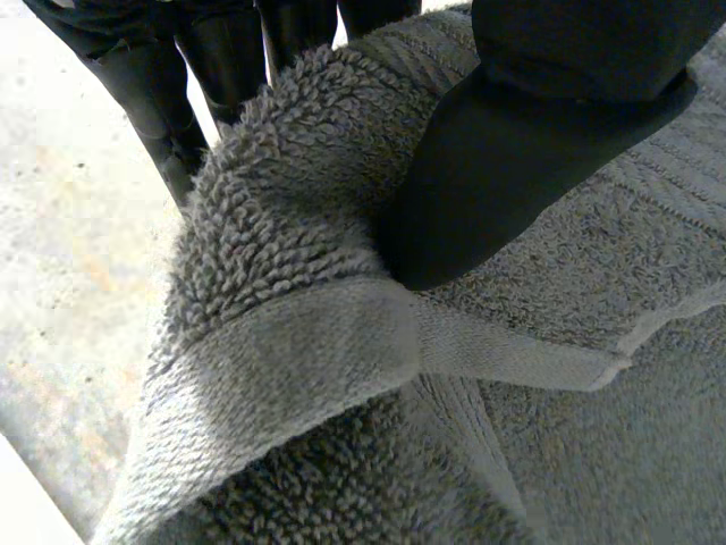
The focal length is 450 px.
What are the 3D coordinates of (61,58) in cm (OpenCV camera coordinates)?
(-47.9, -34.5, 70.0)

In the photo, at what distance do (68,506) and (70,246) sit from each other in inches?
14.34

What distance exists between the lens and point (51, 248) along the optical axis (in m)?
0.653

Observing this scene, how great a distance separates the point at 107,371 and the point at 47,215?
0.829 feet

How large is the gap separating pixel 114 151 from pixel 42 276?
21.5cm

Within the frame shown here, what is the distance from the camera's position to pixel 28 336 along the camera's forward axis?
0.630m

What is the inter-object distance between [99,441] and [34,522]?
4.31 inches

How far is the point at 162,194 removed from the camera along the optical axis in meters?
0.689

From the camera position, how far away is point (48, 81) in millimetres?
691

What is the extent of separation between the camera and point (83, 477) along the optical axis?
611mm

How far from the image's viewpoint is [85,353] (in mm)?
637

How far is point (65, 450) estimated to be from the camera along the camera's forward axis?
2.011 feet

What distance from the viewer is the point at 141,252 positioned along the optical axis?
2.200 feet

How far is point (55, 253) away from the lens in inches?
25.69

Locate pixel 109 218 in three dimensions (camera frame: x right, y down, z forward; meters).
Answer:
(-0.387, -0.088, 0.672)

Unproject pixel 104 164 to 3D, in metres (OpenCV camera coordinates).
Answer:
(-0.401, -0.174, 0.684)

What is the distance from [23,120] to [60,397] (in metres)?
0.424

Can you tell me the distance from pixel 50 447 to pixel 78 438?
1.46 inches
